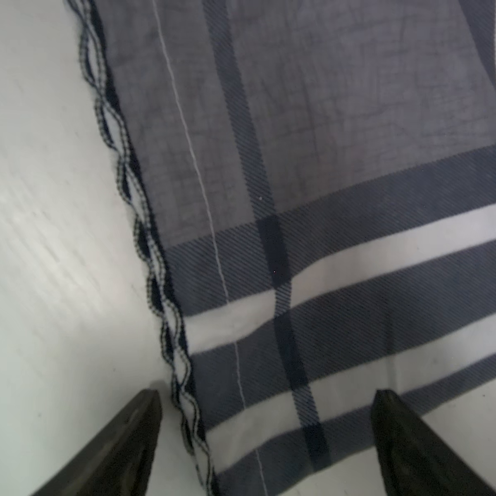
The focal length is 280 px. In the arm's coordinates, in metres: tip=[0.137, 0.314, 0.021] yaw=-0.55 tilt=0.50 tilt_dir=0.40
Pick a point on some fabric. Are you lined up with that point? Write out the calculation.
Fabric: pixel (389, 184)
Going straight down, the gripper lands at: (249, 387)
Gap right in the image ≈ 0.054 m
Gap up in the image ≈ 0.073 m
Image right, in the arm's axes = (cos(yaw), sin(yaw)) = (cos(-0.55), sin(-0.55)) = (0.853, -0.523)
Image up, in the arm's axes = (-sin(yaw), cos(yaw)) = (0.523, 0.853)
Move = gap right · image right + gap up · image up = 0.054 · (0.853, -0.523) + 0.073 · (0.523, 0.853) = (0.084, 0.034) m
New position = tip + move = (0.137, 0.314) + (0.084, 0.034) = (0.221, 0.348) m
Length of the move = √(0.084² + 0.034²) = 0.091 m
Lined up (within 0.02 m)? 0.091 ≥ 0.02, so no
